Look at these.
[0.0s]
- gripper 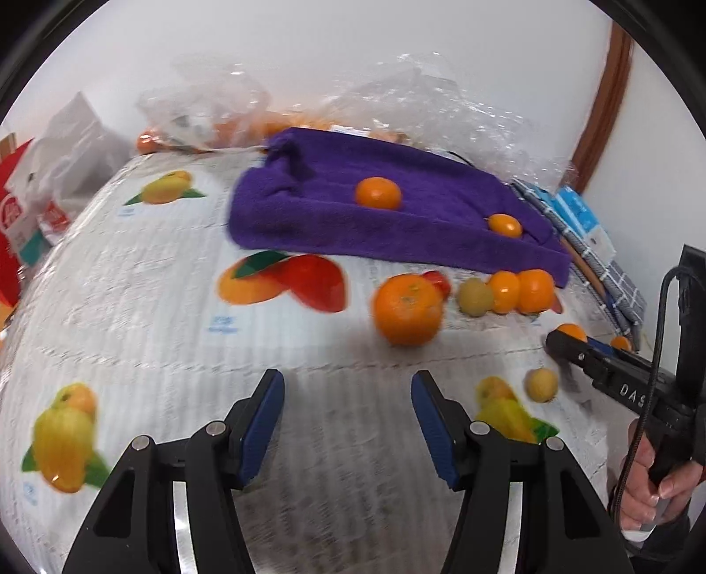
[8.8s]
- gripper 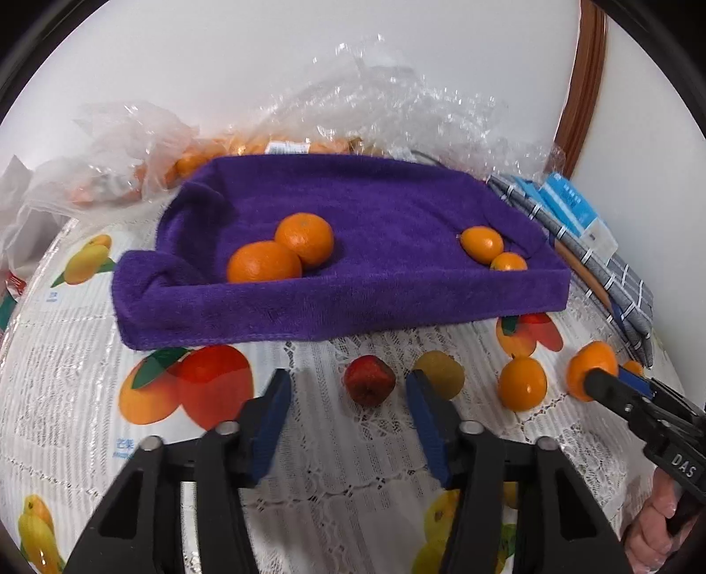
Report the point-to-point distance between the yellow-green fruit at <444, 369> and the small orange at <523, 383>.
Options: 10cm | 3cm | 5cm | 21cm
5cm
